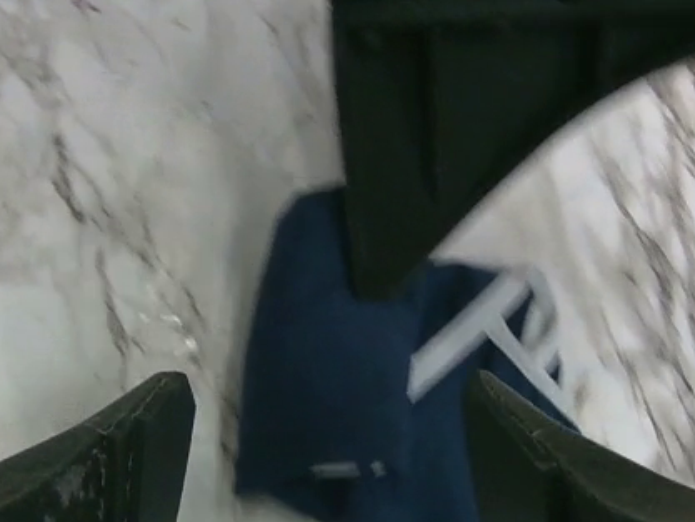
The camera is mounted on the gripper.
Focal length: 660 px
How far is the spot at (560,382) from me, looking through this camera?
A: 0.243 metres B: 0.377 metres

A

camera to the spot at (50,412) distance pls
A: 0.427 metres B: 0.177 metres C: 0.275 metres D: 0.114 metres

B

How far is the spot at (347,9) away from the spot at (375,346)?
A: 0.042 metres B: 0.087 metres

B

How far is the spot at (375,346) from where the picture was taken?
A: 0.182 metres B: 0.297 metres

A

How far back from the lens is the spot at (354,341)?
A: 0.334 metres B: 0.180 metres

B

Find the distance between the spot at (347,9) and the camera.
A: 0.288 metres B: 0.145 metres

B

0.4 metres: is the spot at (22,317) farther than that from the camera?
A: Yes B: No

B

